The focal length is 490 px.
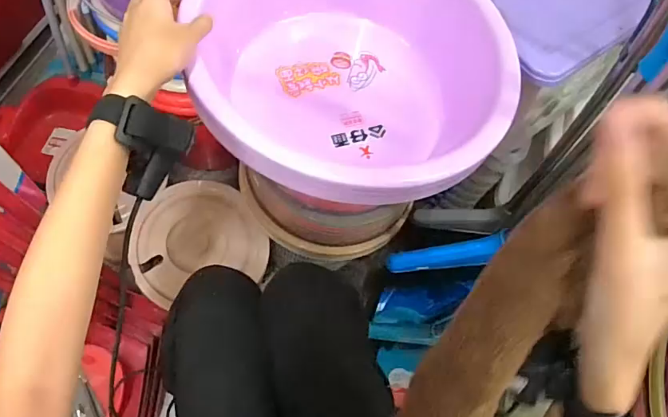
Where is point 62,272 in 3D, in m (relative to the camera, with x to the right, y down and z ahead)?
(-0.167, 0.040, 0.268)

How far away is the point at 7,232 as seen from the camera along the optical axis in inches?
15.60

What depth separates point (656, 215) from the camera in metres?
0.170

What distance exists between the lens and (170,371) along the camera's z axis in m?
0.529

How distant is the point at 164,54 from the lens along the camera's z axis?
0.327 meters

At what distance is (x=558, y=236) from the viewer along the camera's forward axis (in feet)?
0.716

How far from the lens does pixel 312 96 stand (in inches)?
20.80

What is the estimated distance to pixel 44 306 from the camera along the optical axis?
255 mm

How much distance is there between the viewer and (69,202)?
0.918ft

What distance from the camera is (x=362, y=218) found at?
678 millimetres
